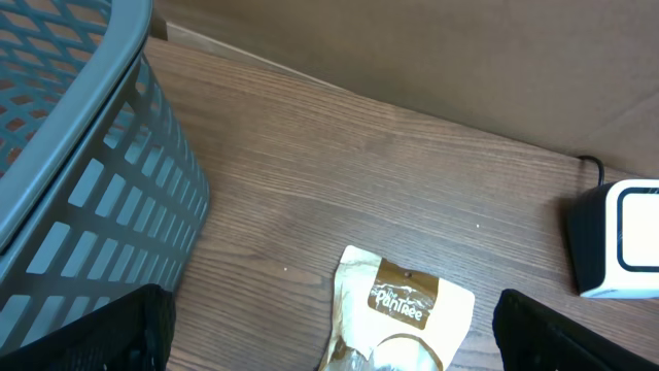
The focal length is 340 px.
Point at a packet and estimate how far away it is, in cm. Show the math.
Location: (402, 310)
Edge pixels: (332, 307), (468, 330)
Apparent span = sqrt((468 - 332)**2 + (330 - 307)**2) = 138 px
Real span ~ 14.9 cm
Depth = focal length * real span / apparent span = 340 * 14.9 / 138 = 36.7 cm
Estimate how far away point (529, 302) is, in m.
0.08
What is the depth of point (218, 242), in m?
0.40
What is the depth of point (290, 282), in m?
0.39
